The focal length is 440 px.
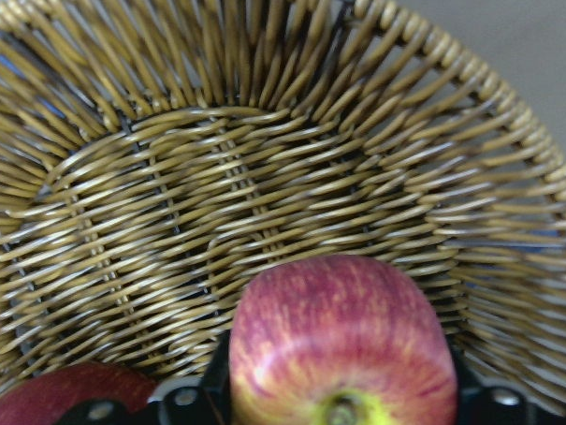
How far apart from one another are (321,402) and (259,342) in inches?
0.84

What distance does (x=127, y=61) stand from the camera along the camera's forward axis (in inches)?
5.68

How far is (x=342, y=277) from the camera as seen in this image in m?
0.118

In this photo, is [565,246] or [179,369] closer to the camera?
[565,246]

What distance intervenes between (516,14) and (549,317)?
11.0 cm

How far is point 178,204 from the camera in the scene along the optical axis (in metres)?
0.171

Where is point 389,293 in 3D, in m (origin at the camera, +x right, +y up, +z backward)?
(0.028, -0.022, -0.116)

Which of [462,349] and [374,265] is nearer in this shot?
[374,265]

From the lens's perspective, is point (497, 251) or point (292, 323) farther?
point (497, 251)

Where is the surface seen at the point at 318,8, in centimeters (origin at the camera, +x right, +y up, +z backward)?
(1.0, 5.9, -12.5)

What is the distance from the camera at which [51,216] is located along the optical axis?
0.173m

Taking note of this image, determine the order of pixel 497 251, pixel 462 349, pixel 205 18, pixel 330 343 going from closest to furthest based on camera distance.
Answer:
pixel 330 343 < pixel 205 18 < pixel 497 251 < pixel 462 349

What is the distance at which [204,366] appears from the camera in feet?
0.612

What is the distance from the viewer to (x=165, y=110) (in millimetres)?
162

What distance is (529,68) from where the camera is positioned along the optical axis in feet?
0.515

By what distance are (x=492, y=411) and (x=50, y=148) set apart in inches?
6.26

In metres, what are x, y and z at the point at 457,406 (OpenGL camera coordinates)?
(0.045, -0.051, -0.113)

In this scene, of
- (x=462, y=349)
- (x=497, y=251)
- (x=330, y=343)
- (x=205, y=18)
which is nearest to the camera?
(x=330, y=343)

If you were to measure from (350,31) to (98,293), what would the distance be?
0.140m

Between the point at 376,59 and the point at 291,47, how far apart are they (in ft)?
0.093

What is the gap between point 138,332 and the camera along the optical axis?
0.188 metres

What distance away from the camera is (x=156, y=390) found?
4.41 inches

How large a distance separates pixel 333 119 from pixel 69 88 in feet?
0.299
